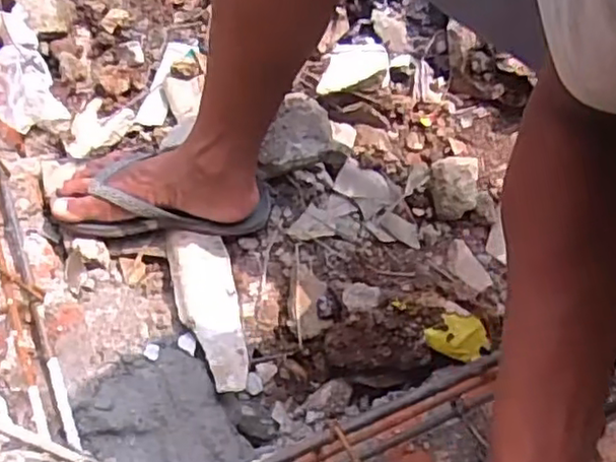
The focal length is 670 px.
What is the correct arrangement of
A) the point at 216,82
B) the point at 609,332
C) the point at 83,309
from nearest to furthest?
the point at 609,332 < the point at 216,82 < the point at 83,309

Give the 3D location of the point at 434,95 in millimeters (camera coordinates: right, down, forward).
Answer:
(171, -183, 922)

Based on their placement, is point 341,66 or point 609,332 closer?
point 609,332

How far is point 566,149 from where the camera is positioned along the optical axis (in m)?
0.427

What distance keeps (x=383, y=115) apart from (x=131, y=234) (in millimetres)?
362

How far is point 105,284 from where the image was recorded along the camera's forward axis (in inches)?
31.05

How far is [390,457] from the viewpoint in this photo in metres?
0.701

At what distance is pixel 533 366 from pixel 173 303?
0.504 meters

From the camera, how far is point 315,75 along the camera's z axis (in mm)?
889

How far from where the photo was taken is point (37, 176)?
0.828 metres

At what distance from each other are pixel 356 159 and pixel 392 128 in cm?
7.1

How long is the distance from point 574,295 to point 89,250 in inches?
22.09

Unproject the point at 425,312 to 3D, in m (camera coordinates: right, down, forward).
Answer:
(0.138, 0.096, 0.808)

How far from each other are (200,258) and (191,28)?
0.341 meters

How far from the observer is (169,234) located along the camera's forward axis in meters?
0.813

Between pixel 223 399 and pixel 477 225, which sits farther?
pixel 477 225

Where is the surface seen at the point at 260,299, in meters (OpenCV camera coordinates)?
(-0.057, 0.081, 0.800)

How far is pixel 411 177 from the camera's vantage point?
0.902 metres

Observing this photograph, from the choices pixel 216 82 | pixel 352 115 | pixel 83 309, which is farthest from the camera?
pixel 352 115

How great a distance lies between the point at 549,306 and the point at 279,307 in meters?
0.439

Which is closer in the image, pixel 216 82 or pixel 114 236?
pixel 216 82

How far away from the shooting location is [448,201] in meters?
0.877

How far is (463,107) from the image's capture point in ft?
3.056
